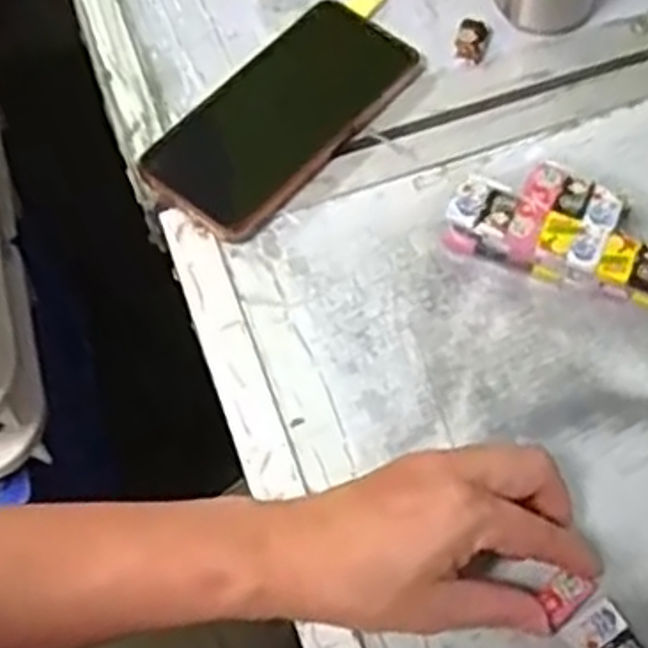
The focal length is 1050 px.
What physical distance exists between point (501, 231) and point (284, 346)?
0.129m

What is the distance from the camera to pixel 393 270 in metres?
0.568

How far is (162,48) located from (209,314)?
0.621 feet

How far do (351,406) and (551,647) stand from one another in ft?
0.495

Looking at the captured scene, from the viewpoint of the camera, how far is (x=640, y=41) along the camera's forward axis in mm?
624

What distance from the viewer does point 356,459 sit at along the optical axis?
523mm

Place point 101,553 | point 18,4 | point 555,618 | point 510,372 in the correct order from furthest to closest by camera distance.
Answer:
1. point 18,4
2. point 510,372
3. point 555,618
4. point 101,553

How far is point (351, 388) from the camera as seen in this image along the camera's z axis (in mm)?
541

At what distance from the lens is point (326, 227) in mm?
582

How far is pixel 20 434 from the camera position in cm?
70.6

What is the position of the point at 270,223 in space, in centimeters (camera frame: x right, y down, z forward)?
(-2.9, -5.5, 58.2)

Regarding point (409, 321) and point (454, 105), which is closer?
point (409, 321)

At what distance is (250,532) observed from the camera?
1.461 ft

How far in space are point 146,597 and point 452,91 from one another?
0.342 metres

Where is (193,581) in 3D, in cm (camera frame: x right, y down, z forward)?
(-5.2, 10.3, 42.8)

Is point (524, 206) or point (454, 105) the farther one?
point (454, 105)

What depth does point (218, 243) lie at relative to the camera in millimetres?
578

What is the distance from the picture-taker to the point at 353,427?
529 mm

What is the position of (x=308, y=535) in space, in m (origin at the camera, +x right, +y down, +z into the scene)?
(-0.006, 0.089, 0.446)

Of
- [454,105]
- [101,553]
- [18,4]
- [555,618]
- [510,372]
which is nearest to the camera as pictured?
[101,553]

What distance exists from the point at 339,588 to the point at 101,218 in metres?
0.959

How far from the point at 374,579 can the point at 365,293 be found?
6.99 inches
